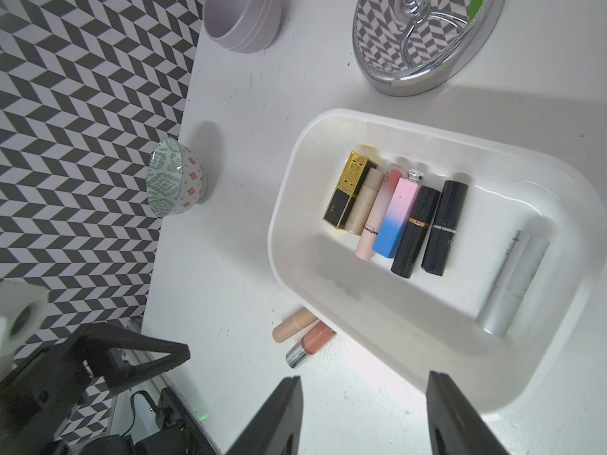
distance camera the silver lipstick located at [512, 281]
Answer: About 0.166 m from the camera.
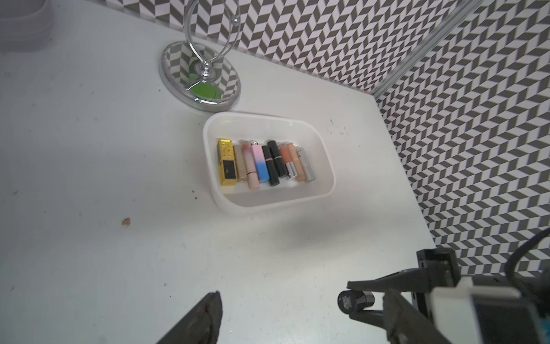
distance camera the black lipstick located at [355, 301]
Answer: About 0.185 m from the camera.
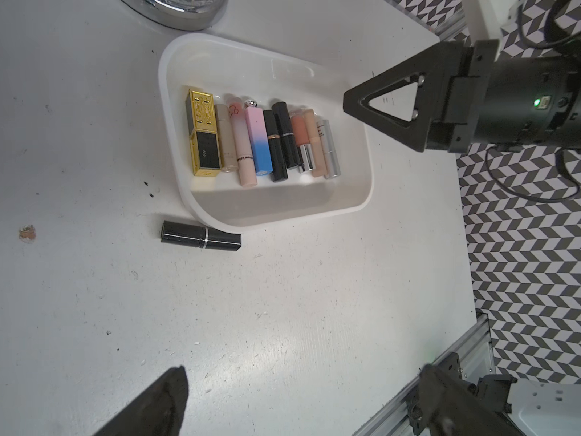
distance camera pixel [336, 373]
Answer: About 0.348 m from the camera.
